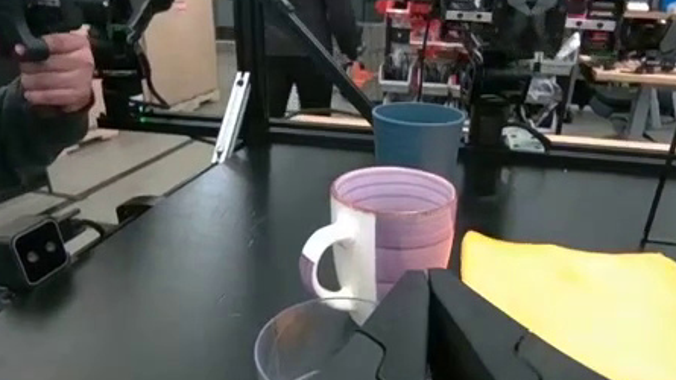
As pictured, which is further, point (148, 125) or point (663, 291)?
point (148, 125)

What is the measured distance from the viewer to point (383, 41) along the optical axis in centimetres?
271.7

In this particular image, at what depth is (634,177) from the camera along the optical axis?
25.62 inches

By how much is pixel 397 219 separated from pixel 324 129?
51.6 centimetres

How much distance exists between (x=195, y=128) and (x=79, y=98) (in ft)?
0.992

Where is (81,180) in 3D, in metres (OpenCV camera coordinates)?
(-1.438, -0.053, 2.885)

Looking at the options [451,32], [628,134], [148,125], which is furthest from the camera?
[628,134]

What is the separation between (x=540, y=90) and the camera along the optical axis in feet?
7.037

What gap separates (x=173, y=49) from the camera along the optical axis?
12.083 ft

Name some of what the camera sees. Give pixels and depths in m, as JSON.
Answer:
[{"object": "controller", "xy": [15, 12], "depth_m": 0.473}]

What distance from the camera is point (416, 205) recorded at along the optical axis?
1.190ft

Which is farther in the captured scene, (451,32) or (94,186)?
(94,186)

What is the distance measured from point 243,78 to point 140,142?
3115 millimetres

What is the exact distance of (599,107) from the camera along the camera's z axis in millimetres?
2874

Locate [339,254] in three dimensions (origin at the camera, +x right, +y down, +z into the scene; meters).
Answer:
(0.002, 0.042, 0.321)

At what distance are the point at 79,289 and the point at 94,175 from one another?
2.832m

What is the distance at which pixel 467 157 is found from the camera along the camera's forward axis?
72.0 cm

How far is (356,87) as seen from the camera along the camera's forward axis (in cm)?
73.5
